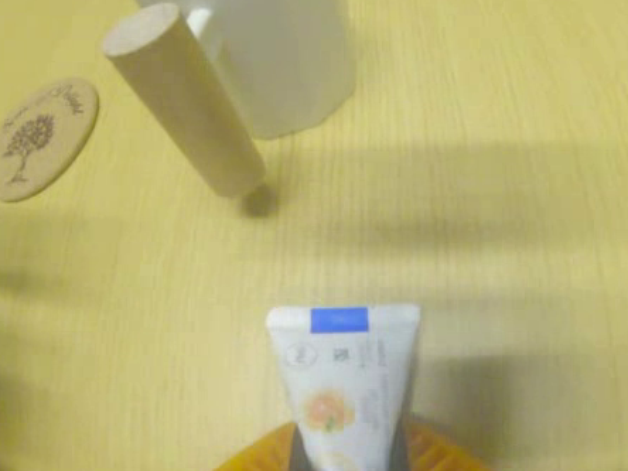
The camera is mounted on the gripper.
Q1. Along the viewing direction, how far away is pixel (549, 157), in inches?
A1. 6.6 inches

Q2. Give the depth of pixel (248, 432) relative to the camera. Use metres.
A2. 0.150 metres

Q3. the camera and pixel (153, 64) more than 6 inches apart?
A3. nope

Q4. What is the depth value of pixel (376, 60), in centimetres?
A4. 20.2 centimetres

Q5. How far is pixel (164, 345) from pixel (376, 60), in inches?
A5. 6.8 inches

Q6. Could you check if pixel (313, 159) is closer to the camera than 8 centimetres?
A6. nope

